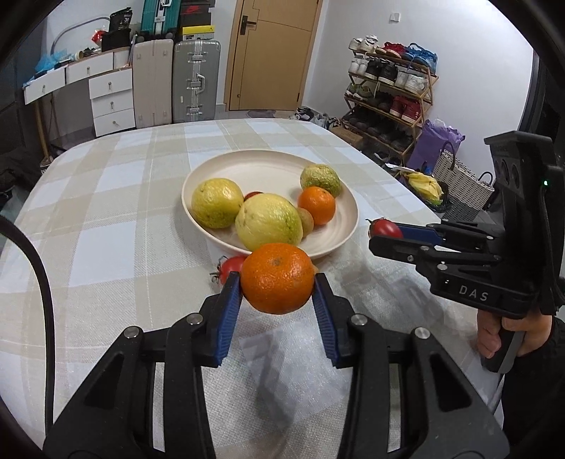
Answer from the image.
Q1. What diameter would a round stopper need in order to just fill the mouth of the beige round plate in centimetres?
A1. 19.0

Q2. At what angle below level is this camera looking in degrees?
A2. 43

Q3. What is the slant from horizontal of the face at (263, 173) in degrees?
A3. 4

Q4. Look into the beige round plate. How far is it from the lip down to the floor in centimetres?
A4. 2.3

